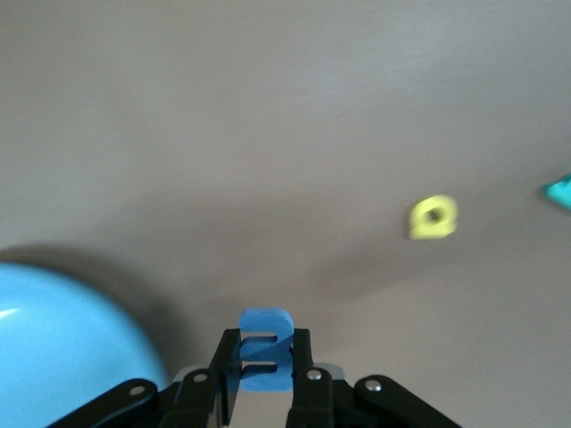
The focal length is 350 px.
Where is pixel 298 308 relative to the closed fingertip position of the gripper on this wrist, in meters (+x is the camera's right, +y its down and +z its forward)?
(0.017, -0.003, 0.063)

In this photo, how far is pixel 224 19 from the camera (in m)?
0.194

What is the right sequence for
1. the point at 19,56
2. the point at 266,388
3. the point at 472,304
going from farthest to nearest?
the point at 472,304, the point at 19,56, the point at 266,388

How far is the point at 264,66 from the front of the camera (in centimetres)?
19.9

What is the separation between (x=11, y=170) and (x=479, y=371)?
33.2cm

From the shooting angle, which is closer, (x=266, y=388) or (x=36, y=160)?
(x=266, y=388)

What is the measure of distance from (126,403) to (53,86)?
0.185m

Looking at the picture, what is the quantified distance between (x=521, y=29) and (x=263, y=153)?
166 millimetres

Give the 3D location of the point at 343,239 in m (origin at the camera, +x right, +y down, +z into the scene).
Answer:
(0.035, 0.014, 0.220)

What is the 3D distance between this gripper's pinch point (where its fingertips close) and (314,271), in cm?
7.1

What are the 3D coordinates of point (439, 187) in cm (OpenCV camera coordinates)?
(9.4, -1.9, 21.5)

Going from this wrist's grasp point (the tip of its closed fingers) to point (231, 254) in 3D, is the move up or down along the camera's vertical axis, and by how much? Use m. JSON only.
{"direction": "up", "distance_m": 0.039}

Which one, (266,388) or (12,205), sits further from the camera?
(12,205)

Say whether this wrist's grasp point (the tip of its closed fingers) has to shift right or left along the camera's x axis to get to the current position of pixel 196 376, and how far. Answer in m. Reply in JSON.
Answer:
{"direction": "left", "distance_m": 0.021}

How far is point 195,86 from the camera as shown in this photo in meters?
0.200

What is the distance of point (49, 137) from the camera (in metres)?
0.203

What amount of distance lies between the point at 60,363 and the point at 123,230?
0.329 ft

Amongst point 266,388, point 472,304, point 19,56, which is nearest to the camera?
point 266,388

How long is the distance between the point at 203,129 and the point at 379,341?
179 mm

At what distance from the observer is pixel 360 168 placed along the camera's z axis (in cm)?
21.2

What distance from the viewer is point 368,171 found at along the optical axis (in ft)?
0.696

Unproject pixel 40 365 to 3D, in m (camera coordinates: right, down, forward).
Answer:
(-0.163, 0.097, 0.225)

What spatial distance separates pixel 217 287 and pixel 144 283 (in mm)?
47

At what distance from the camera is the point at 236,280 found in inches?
8.78

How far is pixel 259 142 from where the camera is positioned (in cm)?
20.7

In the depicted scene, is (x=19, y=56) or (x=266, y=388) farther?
(x=19, y=56)

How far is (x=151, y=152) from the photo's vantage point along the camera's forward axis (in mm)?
207
